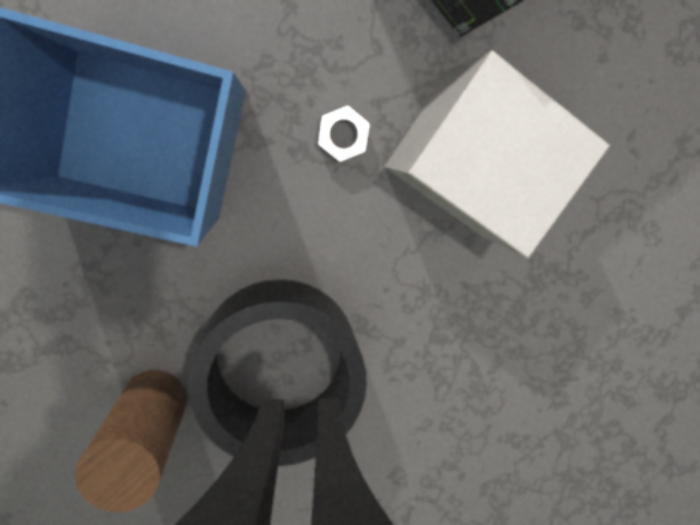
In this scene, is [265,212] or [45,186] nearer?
[45,186]

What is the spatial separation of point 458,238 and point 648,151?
0.131 meters

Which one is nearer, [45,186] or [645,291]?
[45,186]

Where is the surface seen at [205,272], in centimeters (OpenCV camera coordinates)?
(-8.5, 0.6, 32.7)

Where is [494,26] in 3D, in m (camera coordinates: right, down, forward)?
(0.083, -0.135, 0.317)

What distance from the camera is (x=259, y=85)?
30.8cm

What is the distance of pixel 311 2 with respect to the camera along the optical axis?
30.2 centimetres

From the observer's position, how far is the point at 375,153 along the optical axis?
324 millimetres

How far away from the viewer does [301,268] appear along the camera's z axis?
0.334m

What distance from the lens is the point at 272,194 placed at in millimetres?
322

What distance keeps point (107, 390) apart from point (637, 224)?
346mm

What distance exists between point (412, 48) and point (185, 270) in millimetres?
183

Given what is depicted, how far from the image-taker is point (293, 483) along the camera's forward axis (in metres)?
0.363

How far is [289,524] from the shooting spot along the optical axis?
370 mm

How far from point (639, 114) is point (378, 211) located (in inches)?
6.73

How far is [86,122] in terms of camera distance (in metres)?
0.299

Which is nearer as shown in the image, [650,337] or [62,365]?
[62,365]
